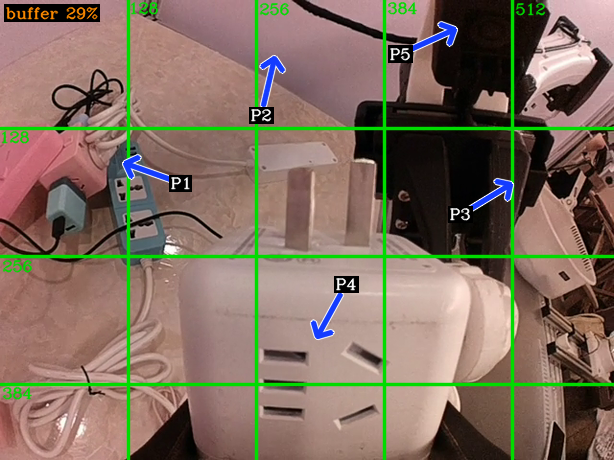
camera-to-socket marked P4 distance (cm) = 5.4
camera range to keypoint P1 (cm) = 36.0
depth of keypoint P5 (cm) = 9.0
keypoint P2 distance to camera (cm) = 71.1
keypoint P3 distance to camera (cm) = 12.1
